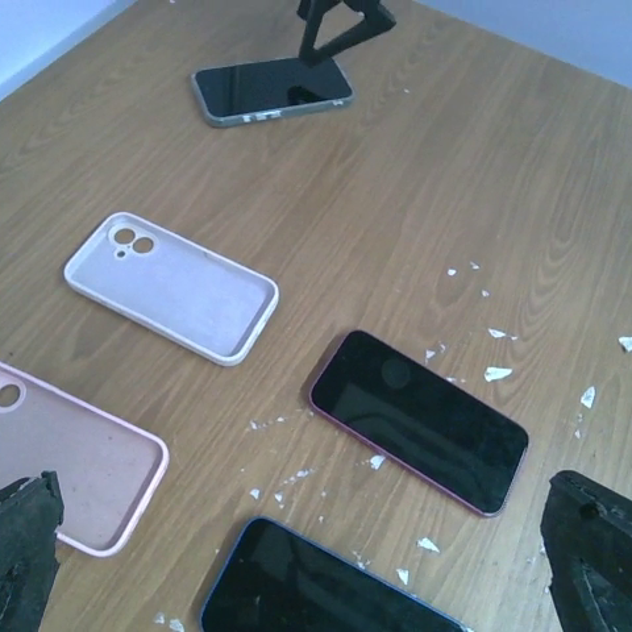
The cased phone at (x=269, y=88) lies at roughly 49.5 centimeters from the camera.
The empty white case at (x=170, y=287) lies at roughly 38.9 centimeters from the camera.
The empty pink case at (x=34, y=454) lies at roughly 32.1 centimeters from the camera.
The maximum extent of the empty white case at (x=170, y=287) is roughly 15.5 centimeters.
